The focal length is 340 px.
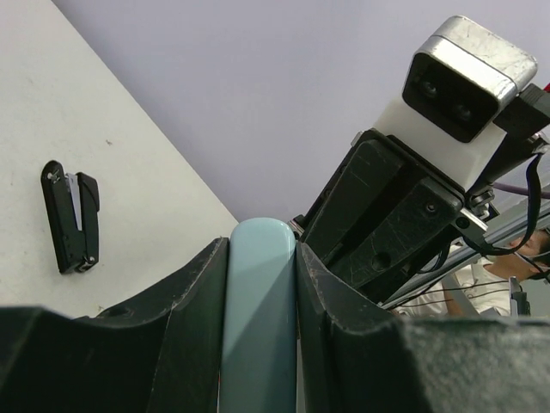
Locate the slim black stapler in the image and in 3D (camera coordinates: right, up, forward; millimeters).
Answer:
[70, 218], at (-249, -10, 412)

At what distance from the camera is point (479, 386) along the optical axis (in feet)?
0.10

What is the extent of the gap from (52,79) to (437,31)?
2.079 feet

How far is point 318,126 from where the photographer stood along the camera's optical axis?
72.9cm

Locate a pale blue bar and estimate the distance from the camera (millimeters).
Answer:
(259, 317), 122 millimeters

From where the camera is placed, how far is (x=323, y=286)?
92mm

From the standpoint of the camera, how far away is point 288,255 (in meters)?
0.13

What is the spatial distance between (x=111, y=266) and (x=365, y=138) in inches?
15.46

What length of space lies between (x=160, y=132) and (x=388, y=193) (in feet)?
2.23

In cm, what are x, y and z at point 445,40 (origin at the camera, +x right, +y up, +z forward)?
(7.0, 6.9, 13.5)

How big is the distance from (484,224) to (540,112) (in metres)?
0.06

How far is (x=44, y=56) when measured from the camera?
586mm

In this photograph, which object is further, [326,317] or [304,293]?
[304,293]

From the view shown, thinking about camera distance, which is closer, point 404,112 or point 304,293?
point 304,293

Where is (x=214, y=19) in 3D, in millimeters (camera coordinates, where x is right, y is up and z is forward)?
(-123, 398, 699)

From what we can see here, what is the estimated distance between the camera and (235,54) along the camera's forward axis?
2.340 feet

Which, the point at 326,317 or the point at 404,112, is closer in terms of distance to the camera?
the point at 326,317

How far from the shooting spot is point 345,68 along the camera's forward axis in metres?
0.68

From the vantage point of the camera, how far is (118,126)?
636mm
